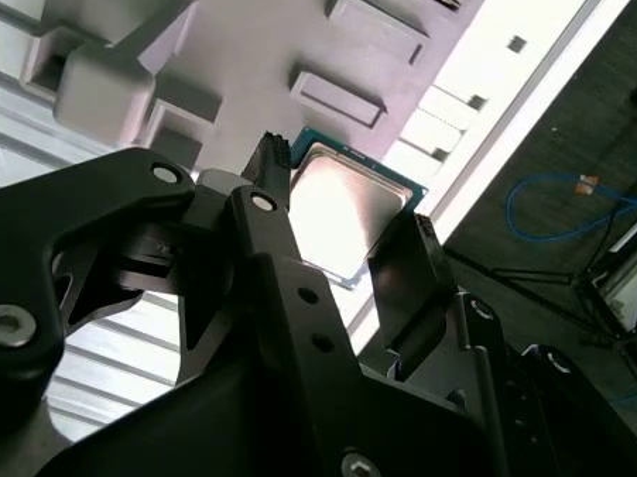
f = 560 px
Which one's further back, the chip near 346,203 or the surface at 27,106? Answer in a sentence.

I think the surface at 27,106.

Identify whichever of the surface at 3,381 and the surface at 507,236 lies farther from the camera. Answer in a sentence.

The surface at 507,236 lies farther out.

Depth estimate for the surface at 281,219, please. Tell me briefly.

Around 0.111 metres.

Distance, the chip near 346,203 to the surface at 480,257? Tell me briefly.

Somewhere around 1.357 metres.

